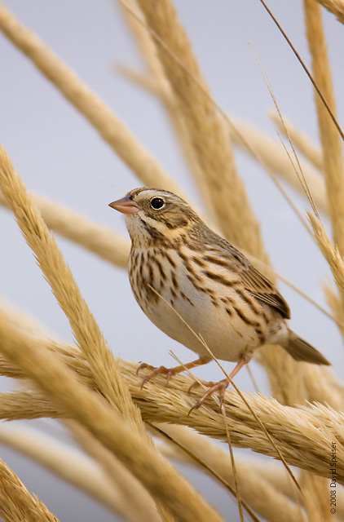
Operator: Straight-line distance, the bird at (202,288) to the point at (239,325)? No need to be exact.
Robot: Just about 3 centimetres.
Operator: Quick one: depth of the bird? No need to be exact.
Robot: About 43 centimetres.
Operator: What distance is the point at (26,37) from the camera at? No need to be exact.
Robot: That's 43 centimetres.
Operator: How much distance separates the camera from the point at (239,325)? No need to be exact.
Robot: 44 centimetres from the camera.
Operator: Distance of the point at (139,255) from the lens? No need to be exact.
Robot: Close to 44 centimetres.
